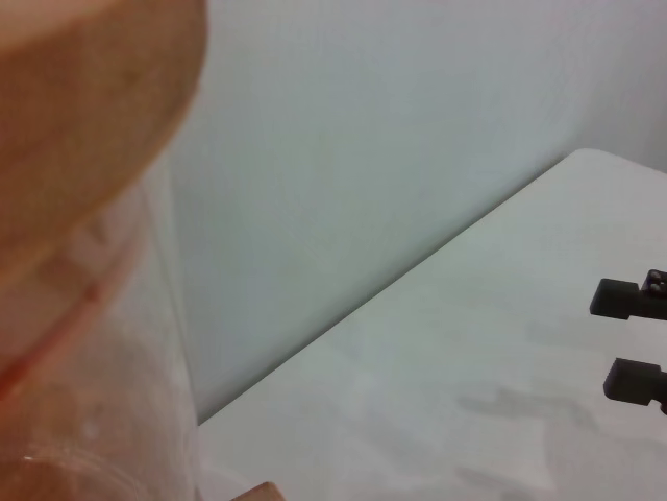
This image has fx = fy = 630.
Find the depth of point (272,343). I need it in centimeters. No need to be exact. 47
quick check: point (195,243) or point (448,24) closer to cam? point (195,243)
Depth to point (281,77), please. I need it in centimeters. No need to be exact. 34
